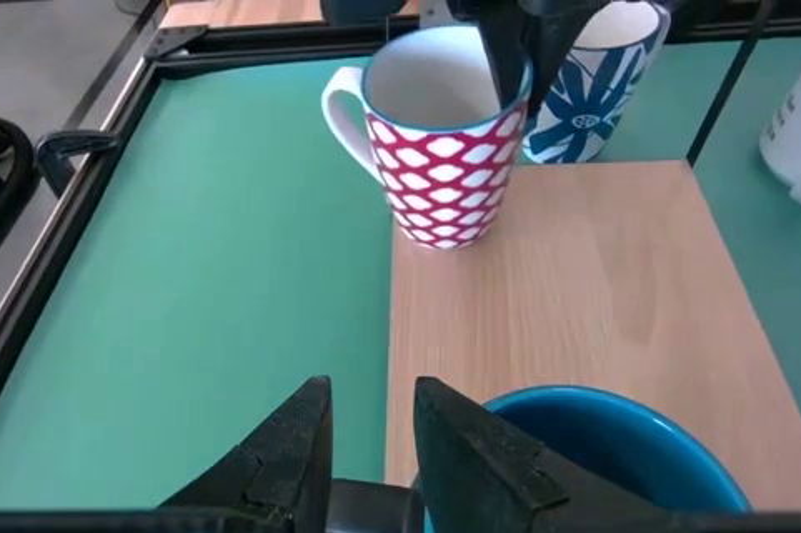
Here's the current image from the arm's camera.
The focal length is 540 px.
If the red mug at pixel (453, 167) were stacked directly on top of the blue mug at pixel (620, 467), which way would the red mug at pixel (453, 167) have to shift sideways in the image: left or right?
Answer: right
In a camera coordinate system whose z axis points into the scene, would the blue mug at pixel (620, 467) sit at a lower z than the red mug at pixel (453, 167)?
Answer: yes
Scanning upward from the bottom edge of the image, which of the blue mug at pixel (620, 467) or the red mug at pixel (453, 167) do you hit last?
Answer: the red mug
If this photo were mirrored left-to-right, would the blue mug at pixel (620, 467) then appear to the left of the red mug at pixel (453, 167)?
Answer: yes
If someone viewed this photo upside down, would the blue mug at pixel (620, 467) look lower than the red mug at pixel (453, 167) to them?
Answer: no
